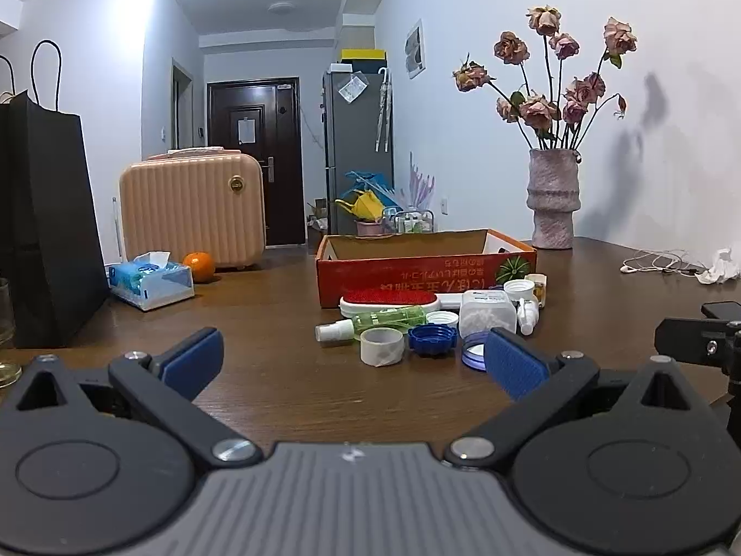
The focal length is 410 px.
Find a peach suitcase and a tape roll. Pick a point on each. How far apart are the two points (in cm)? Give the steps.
Peach suitcase: pixel (185, 202), depth ~ 77.5 cm
Tape roll: pixel (382, 344), depth ~ 39.6 cm
Gap across the image ~ 40.7 cm
Depth gap = 77.5 - 39.6 = 37.9 cm
Straight-line distance = sqrt(gap across the image**2 + depth gap**2) = sqrt(40.7**2 + 37.9**2) = 55.6 cm
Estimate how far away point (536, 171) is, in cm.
90.7
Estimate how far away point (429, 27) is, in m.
2.28
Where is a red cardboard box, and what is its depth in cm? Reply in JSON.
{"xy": [461, 261], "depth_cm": 57.5}
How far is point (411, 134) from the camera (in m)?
2.89
